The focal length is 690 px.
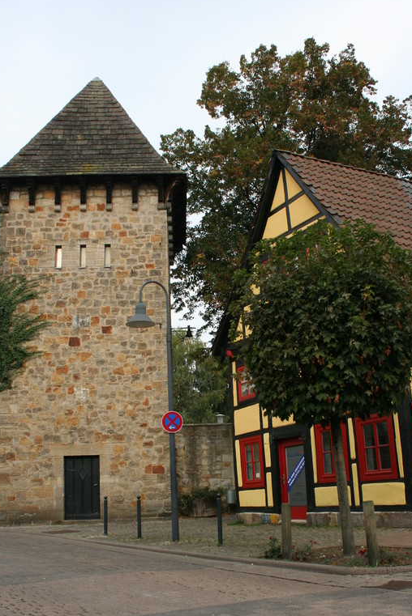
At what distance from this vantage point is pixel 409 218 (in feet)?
56.3

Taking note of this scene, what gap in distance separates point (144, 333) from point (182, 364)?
23.5m

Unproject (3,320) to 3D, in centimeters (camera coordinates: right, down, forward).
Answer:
(-615, 38, 2134)

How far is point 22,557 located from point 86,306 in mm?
10814

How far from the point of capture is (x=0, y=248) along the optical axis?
21.9 meters

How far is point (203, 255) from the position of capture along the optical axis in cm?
2321

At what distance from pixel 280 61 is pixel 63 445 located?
15748 millimetres

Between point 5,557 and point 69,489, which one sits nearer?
point 5,557

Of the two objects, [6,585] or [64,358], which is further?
[64,358]

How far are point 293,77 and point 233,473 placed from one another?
14047mm

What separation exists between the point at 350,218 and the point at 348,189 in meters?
1.88

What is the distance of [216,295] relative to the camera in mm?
22408

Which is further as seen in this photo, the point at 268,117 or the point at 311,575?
the point at 268,117

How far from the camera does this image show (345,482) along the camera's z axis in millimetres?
9554

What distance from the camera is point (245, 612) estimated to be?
6.32 meters

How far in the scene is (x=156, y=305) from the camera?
21.9 m

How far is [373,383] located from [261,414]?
930 centimetres

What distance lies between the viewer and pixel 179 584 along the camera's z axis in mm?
8224

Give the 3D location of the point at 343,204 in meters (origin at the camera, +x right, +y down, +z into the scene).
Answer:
(3.20, -2.41, 16.14)

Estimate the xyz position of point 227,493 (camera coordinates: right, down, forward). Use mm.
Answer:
(681, 5903, 21775)

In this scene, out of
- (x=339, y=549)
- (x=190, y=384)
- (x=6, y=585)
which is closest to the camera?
(x=6, y=585)

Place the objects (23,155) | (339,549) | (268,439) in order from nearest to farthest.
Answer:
(339,549) < (268,439) < (23,155)

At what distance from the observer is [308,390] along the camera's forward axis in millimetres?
9310
